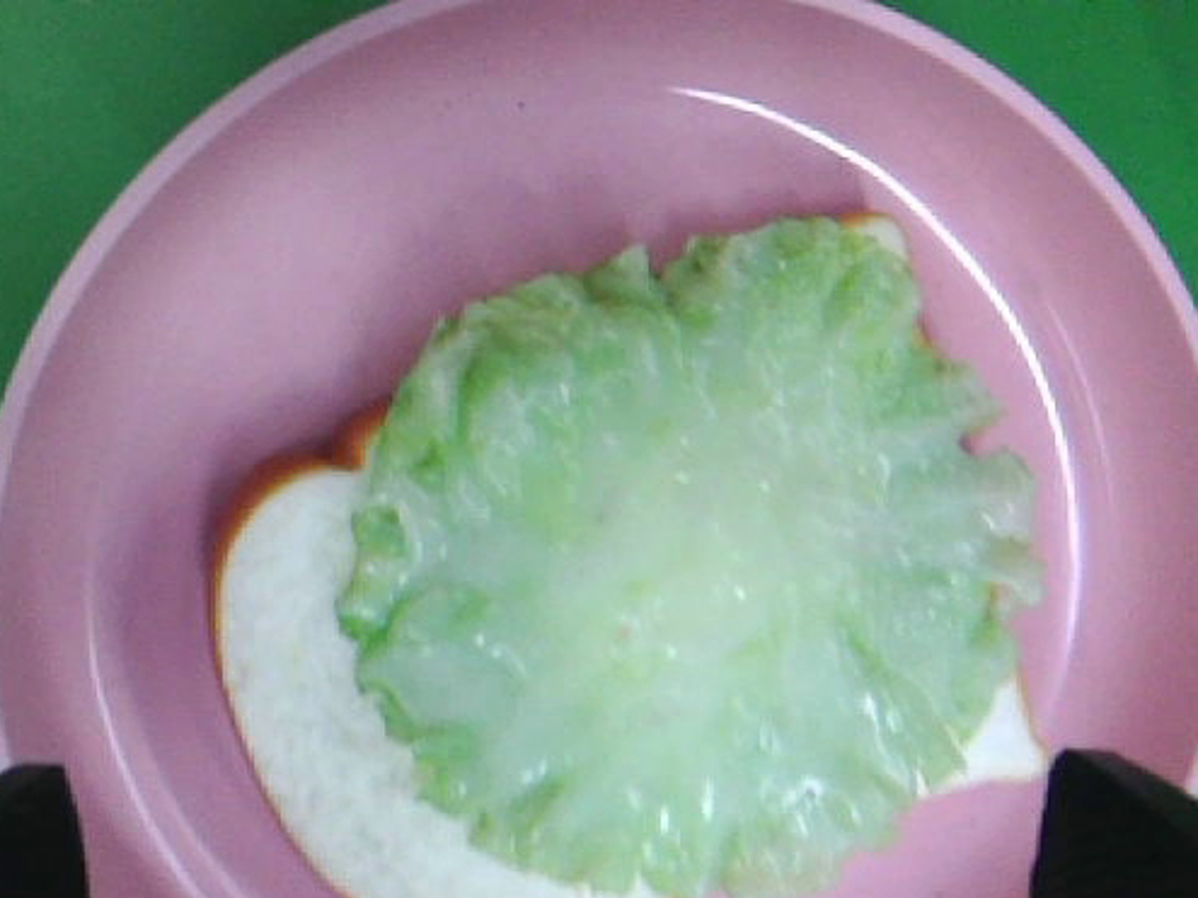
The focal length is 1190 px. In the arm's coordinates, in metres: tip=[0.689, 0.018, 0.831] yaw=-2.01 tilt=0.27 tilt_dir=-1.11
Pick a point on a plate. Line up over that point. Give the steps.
Plate: at (153, 364)
Where the gripper would land: (472, 655)
Offset right in the image ≈ -0.049 m
Offset up in the image ≈ 0.045 m
Image right, in the arm's axes = (cos(yaw), sin(yaw)) = (cos(-2.01), sin(-2.01)) = (-0.425, -0.905)
Image up, in the arm's axes = (-sin(yaw), cos(yaw)) = (0.905, -0.425)
Move = offset right × image right + offset up × image up = -0.049 × (-0.425, -0.905) + 0.045 × (0.905, -0.425) = (0.062, 0.025) m
Target = tip + move = (0.689, 0.018) + (0.062, 0.025) = (0.751, 0.043) m
Distance to move = √(0.062² + 0.025²) = 0.067 m
Lined up before the move (within 0.02 m)? 0.067 ≥ 0.02, so no
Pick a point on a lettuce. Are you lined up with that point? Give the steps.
Lettuce: at (686, 557)
Where the gripper would land: (472, 655)
Offset right in the image ≈ 0.035 m
Offset up in the image ≈ 0.015 m
Image right, in the arm's axes = (cos(yaw), sin(yaw)) = (cos(-2.01), sin(-2.01)) = (-0.425, -0.905)
Image up, in the arm's axes = (-sin(yaw), cos(yaw)) = (0.905, -0.425)
Move = offset right × image right + offset up × image up = 0.035 × (-0.425, -0.905) + 0.015 × (0.905, -0.425) = (-0.001, -0.038) m
Target = tip + move = (0.689, 0.018) + (-0.001, -0.038) = (0.688, -0.020) m
Distance to move = √((-0.001)² + (-0.038)²) = 0.038 m
Lined up (within 0.02 m)? 0.038 ≥ 0.02, so no
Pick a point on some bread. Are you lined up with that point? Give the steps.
Bread: at (323, 737)
Where the gripper would land: (472, 655)
Offset right in the image ≈ -0.023 m
Offset up in the image ≈ -0.014 m
Image right, in the arm's axes = (cos(yaw), sin(yaw)) = (cos(-2.01), sin(-2.01)) = (-0.425, -0.905)
Image up, in the arm's axes = (-sin(yaw), cos(yaw)) = (0.905, -0.425)
Move = offset right × image right + offset up × image up = -0.023 × (-0.425, -0.905) + (-0.014) × (0.905, -0.425) = (-0.003, 0.027) m
Target = tip + move = (0.689, 0.018) + (-0.003, 0.027) = (0.686, 0.045) m
Distance to move = √((-0.003)² + 0.027²) = 0.027 m
Lined up (within 0.02 m)? 0.027 ≥ 0.02, so no
